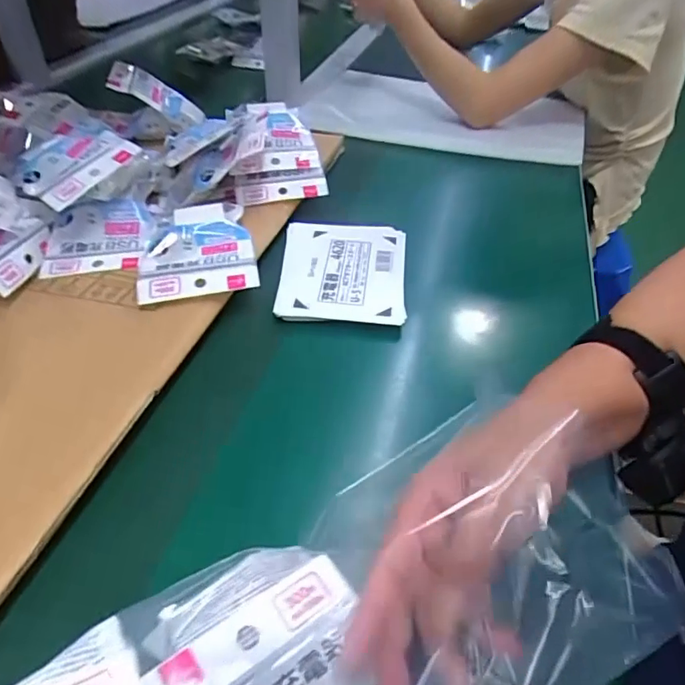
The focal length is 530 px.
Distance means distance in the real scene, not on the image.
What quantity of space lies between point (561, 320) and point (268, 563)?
2.667 feet

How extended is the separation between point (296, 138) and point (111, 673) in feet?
1.736

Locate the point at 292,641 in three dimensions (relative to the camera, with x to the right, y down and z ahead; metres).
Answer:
(-0.022, 0.132, 0.233)

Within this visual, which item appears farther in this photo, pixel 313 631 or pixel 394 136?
pixel 394 136

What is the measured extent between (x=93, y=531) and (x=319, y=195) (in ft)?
1.259

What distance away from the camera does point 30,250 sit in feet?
1.567

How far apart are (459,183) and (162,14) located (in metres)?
1.148

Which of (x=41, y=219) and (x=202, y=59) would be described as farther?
(x=202, y=59)

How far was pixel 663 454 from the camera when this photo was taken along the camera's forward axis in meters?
0.320

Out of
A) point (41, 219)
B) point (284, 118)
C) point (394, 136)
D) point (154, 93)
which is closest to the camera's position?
point (41, 219)

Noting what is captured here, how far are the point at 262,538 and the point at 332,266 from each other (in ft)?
0.827

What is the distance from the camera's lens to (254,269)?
450 mm

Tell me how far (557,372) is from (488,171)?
0.481m

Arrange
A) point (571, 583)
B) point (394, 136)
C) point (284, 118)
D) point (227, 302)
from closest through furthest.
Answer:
point (571, 583) → point (227, 302) → point (284, 118) → point (394, 136)

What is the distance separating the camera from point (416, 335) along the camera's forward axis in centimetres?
92.9

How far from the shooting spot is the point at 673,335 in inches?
12.53

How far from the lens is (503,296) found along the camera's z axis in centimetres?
91.6

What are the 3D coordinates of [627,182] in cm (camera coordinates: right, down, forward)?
(48.4, -27.2, 89.7)

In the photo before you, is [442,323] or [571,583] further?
[442,323]

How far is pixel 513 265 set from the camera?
87.1 centimetres

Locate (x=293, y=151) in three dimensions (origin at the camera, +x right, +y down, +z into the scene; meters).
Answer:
(-0.054, -0.210, 0.581)

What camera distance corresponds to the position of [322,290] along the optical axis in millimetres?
476

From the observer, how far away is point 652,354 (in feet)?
1.042
